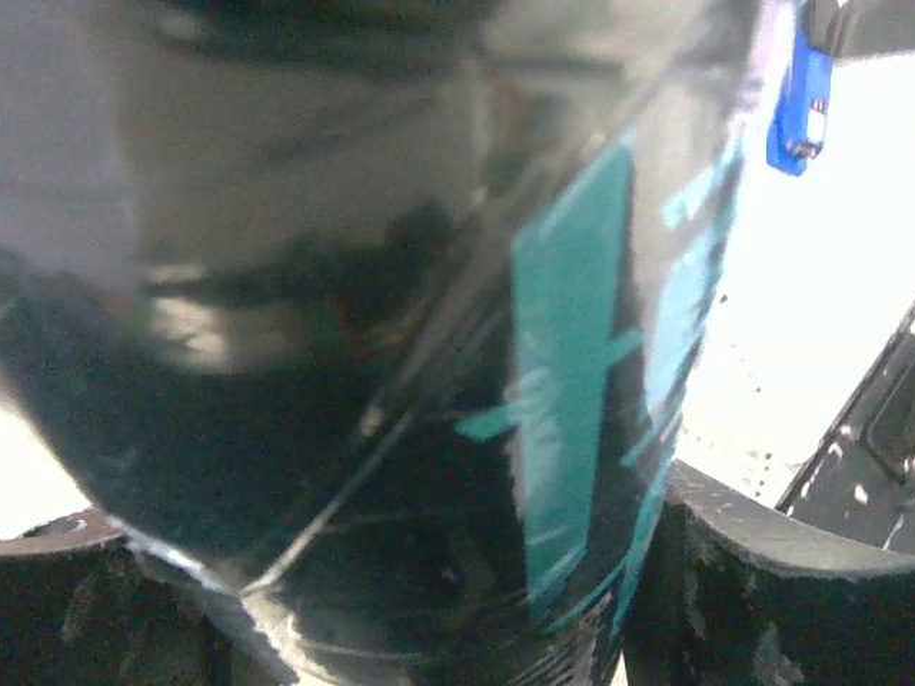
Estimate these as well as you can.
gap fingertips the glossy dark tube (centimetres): 11
